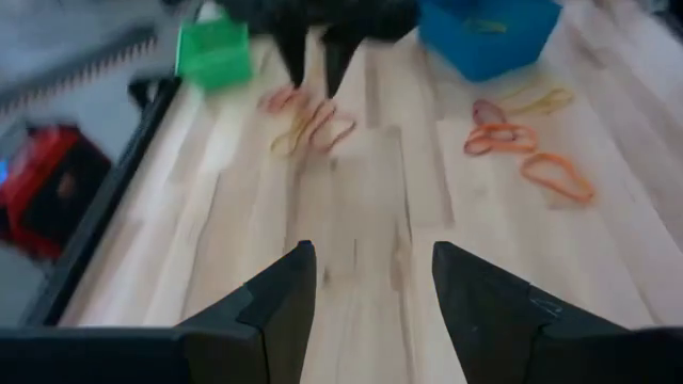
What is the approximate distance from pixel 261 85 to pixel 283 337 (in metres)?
0.53

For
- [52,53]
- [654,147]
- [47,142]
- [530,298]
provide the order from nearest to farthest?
[530,298]
[654,147]
[47,142]
[52,53]

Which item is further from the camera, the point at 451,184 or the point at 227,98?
the point at 227,98

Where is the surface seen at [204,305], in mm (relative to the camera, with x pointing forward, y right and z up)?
(333, -136, -107)

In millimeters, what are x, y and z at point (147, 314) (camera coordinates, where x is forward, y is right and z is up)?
(338, -194, -117)

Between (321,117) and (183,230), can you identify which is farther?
(321,117)

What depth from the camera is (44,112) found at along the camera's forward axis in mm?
2304

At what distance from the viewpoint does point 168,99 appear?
1.807 feet

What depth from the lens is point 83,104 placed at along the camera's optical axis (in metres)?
2.28

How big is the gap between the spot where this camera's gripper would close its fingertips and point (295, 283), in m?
0.04

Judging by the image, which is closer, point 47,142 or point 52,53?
point 47,142

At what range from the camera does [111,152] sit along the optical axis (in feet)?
6.23

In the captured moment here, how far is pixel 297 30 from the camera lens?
1.097 feet

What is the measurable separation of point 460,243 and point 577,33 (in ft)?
1.26

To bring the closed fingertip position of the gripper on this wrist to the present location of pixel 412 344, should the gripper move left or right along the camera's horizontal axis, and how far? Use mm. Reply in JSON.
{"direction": "right", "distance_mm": 45}

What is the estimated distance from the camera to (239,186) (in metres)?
0.42

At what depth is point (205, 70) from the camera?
51.9 centimetres

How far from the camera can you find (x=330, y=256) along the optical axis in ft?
1.12

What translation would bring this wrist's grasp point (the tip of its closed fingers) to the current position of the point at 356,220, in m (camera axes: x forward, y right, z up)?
(0.251, 0.003, -0.007)

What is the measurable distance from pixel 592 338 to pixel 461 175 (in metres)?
0.34

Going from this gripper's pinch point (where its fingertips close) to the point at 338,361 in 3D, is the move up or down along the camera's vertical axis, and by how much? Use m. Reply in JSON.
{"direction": "down", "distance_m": 0.117}

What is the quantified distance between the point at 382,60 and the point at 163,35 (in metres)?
2.83

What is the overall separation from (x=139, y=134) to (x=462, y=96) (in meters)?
0.45

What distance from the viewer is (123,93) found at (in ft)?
7.44

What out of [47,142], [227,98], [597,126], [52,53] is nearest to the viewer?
[597,126]

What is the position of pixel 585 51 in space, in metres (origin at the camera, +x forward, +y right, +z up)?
(0.457, 0.322, 0.192)

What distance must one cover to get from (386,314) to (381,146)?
0.661 ft
